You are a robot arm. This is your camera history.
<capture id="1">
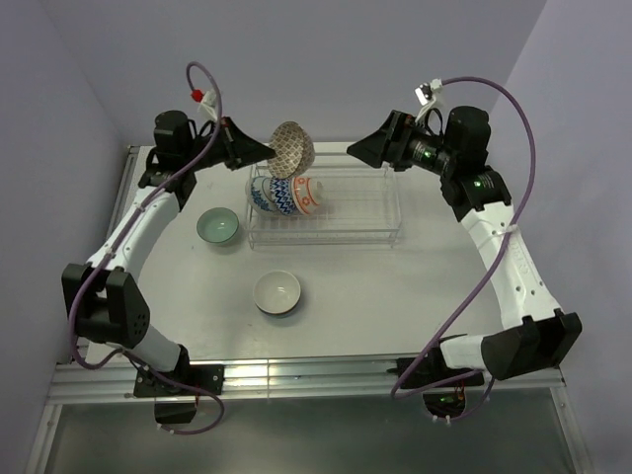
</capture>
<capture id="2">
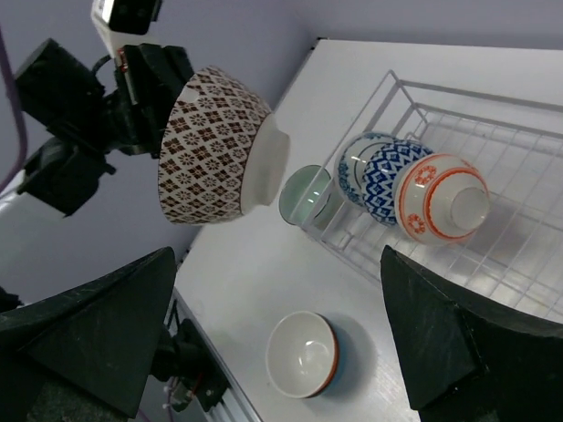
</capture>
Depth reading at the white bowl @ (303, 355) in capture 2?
54.9 centimetres, roughly.
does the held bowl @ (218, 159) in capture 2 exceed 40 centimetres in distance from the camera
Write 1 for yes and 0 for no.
0
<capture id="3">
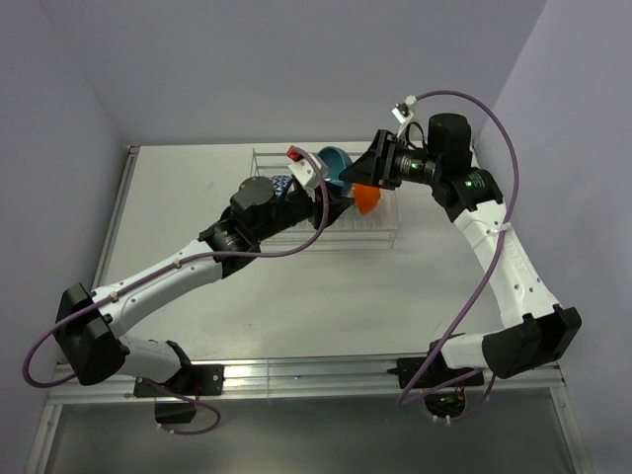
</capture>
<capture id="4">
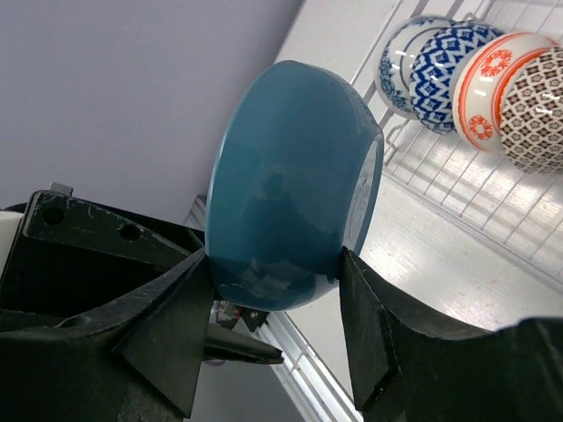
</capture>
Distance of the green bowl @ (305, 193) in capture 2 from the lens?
Approximately 64.6 centimetres.
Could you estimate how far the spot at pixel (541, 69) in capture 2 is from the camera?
Depth: 49.1 centimetres.
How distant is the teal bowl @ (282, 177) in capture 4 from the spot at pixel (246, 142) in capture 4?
Straight line: 1.7 centimetres.
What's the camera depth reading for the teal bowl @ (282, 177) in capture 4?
12.2 centimetres or so.
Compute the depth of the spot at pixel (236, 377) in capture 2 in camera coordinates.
Roughly 64.2 centimetres from the viewpoint.
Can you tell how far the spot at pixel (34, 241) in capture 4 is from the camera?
That's 16.4 centimetres.
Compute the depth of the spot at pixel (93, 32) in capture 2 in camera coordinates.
It's about 66.8 centimetres away.
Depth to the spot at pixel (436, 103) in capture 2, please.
58.4 centimetres or so.
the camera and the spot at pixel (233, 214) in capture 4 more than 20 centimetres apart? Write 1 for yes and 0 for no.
0
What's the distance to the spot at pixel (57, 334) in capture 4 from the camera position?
It's 6.2 centimetres away.
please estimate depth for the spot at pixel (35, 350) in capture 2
Around 7.0 centimetres.
